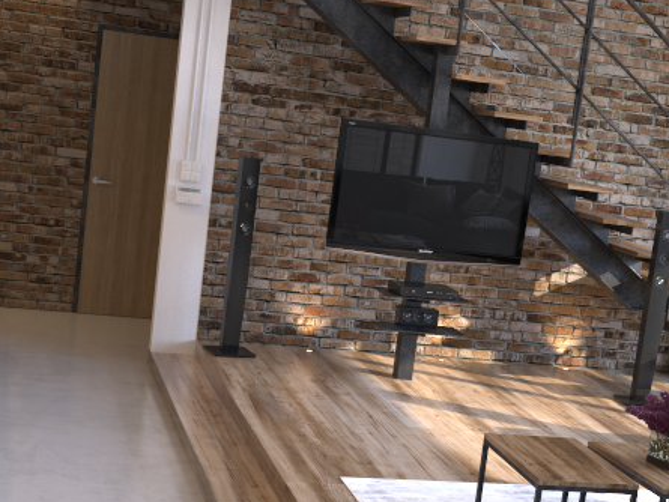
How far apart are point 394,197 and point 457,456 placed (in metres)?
1.90

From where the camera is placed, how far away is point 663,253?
800cm

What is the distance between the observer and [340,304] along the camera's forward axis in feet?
28.6

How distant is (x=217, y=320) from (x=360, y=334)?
37.2 inches

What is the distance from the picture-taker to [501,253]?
7.92 meters

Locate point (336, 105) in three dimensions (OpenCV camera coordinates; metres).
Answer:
(0.01, -0.92, 8.54)

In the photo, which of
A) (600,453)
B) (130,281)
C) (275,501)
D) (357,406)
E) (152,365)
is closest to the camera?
(600,453)

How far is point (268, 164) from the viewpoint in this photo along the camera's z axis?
8504mm

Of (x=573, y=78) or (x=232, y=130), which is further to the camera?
(x=232, y=130)

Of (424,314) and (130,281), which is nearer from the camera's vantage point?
(424,314)

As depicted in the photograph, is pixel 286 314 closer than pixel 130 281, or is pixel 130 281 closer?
pixel 286 314

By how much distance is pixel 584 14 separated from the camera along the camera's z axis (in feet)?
25.6

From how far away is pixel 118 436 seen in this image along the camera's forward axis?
6798 millimetres

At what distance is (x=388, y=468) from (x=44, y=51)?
16.6ft

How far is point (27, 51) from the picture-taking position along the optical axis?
979cm

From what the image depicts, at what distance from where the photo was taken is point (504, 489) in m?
5.85

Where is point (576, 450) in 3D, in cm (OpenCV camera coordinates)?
(97, 80, 526)

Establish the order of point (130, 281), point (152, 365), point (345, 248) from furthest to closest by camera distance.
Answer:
point (130, 281) > point (152, 365) > point (345, 248)

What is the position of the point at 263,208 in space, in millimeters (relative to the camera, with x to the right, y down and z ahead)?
(-443, -268, 8531)

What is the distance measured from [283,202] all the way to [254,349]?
3.13 feet

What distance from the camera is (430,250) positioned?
7.82m

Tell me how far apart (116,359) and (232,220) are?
1.26 metres

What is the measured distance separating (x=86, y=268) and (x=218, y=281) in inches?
75.2
